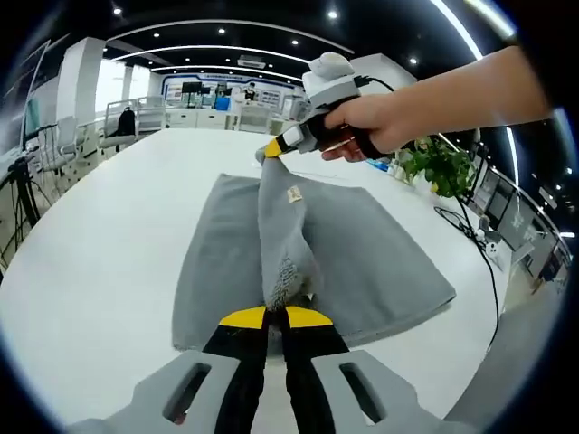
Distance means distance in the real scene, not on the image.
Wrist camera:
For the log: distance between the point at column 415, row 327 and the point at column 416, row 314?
It's about 22 millimetres.

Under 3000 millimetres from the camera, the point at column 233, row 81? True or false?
False

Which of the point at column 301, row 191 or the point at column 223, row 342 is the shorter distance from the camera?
The point at column 223, row 342 sits closer.

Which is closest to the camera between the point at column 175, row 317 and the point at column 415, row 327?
The point at column 175, row 317 is closer to the camera.

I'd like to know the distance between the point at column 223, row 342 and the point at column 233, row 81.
Just about 6892 millimetres.

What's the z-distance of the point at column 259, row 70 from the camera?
Roughly 4843 millimetres from the viewpoint.

